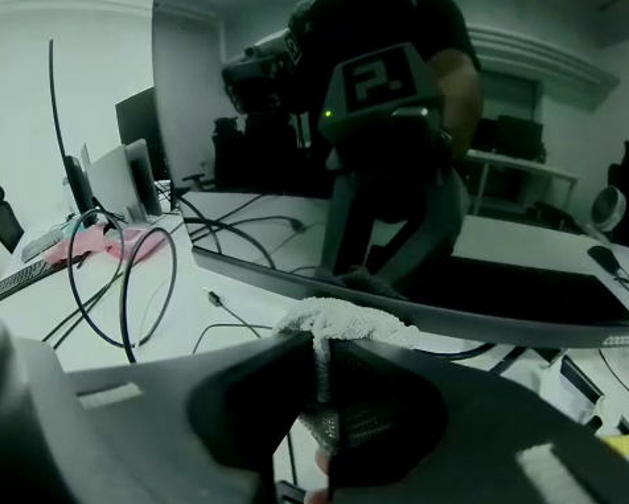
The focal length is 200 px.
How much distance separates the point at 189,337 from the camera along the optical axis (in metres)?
0.219

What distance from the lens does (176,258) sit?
0.344 m

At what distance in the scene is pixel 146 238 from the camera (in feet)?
1.209

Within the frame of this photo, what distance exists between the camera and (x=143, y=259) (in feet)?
1.121

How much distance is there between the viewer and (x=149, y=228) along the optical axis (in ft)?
1.642

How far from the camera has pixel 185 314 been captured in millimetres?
247

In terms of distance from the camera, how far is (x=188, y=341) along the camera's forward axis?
21.5cm

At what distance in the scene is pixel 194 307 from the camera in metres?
0.257

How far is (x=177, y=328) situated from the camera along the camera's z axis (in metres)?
0.229
